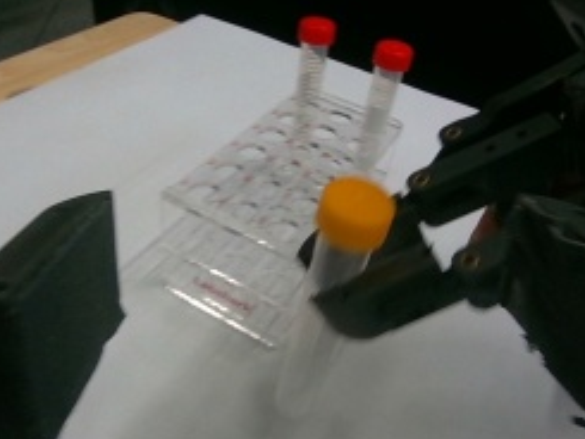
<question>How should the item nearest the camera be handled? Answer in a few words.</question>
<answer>Grip gently and keep upright</answer>
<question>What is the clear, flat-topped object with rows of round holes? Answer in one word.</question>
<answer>Rack</answer>
<question>Report the depth value at the point at column 473, row 280.</question>
<answer>14.4 centimeters</answer>
<question>Looking at this photo, what's the depth of the point at column 259, row 46?</question>
<answer>58.0 centimeters</answer>
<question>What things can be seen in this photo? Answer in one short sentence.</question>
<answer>There are three capped tubes, a clear rack, a white surface and dark gripper parts.</answer>
<question>For this image, determine the depth of the point at column 273, row 237.</question>
<answer>25.0 centimeters</answer>
<question>Tell me the distance from the viewpoint to the orange cap seen at column 354, row 213.</question>
<answer>14.2 centimeters</answer>
